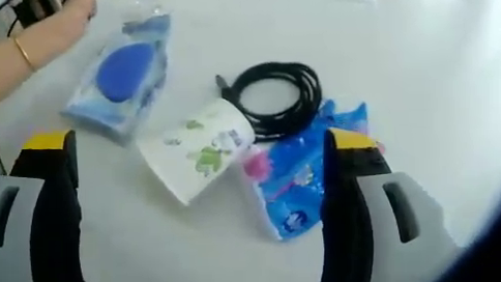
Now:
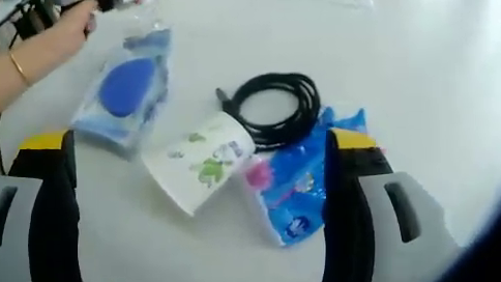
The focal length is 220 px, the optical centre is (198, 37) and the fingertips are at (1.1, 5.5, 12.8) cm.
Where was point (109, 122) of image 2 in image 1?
[105, 108]
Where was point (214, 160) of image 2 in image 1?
[213, 148]
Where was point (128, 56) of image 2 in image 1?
[127, 41]
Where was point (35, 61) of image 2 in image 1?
[41, 47]
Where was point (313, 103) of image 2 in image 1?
[314, 94]
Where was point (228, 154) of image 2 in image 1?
[227, 143]
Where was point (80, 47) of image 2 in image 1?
[83, 32]
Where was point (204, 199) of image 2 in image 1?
[201, 189]
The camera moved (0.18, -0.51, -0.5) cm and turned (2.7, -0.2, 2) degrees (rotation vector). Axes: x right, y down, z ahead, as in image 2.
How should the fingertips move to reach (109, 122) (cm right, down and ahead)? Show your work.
Same point in image 1: (105, 108)
Lens distortion: too large to triangulate
Estimated depth ≈ 24.9 cm
Right of the camera ≈ -11.3 cm
Down from the camera ≈ 10.9 cm
Offset = (right, down, depth) − fingertips = (-11.3, 10.9, 24.9) − (1.1, 5.5, 12.8) = (-12.4, 5.4, 12.1) cm
Between the fingers? no
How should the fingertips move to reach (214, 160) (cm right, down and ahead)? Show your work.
Same point in image 1: (213, 148)
Lens distortion: too large to triangulate
Estimated depth ≈ 14.6 cm
Right of the camera ≈ 1.2 cm
Down from the camera ≈ 9.2 cm
Offset = (right, down, depth) − fingertips = (1.2, 9.2, 14.6) − (1.1, 5.5, 12.8) = (0.1, 3.7, 1.8) cm
Between the fingers? no
